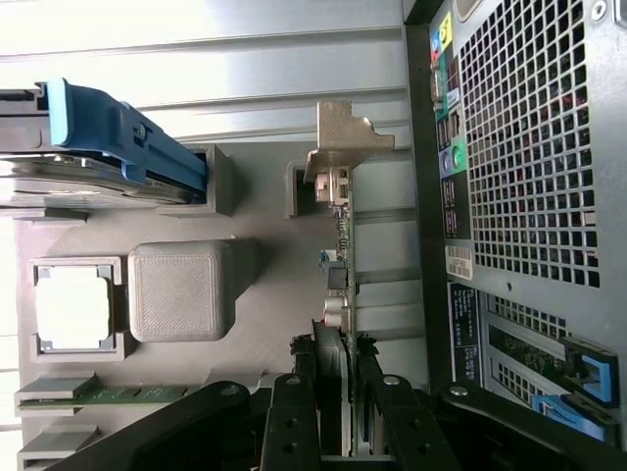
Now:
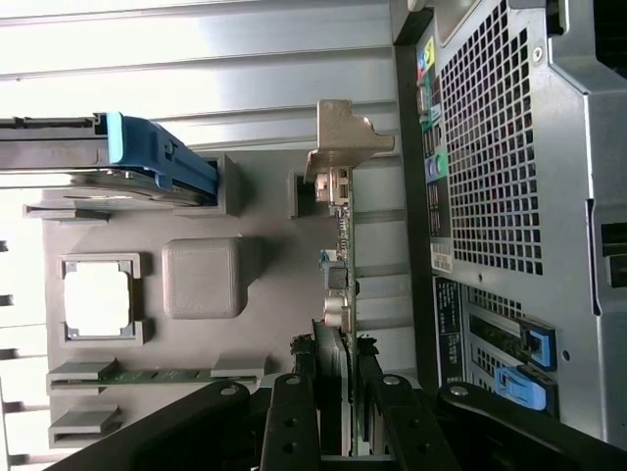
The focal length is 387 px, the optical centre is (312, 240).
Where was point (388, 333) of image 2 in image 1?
[397, 344]
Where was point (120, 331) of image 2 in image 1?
[98, 343]
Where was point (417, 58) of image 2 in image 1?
[431, 38]
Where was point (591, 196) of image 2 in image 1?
out of view
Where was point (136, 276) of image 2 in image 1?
[117, 282]
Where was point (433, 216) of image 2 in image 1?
[448, 215]
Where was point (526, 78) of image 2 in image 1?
[580, 44]
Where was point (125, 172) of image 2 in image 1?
[81, 159]
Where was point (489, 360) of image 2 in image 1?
[513, 378]
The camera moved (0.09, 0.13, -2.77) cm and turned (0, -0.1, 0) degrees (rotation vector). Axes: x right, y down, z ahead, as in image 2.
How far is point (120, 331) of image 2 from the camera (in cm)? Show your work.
In image 1: (98, 343)
Lens distortion: small
Corrected for the turn = (98, 343) rotated by (0, 0.1, 0) degrees = (99, 343)
Parallax in x = 99 - 120 = -21 px
Pixels from centre = 99 - 312 = -213 px
Depth = (focal length * move right - pixels from centre * move ahead) / parallax = (387 * 0.09 - (-213) * (-2.77)) / (-21) = (34.83 - 590.01) / (-21) = -555.18 / (-21) = 26.4 cm
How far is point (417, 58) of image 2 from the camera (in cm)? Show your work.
In image 1: (431, 38)
Lens distortion: small
Corrected for the turn = (431, 38) rotated by (0, 0.1, 0) degrees = (432, 38)
Parallax in y = 38 - 58 = -20 px
Pixels from centre = 38 - 240 = -202 px
Depth = (focal length * move down - pixels from centre * move ahead) / parallax = (387 * 0.13 - (-202) * (-2.77)) / (-20) = (50.31 - 559.54) / (-20) = -509.23 / (-20) = 25.5 cm
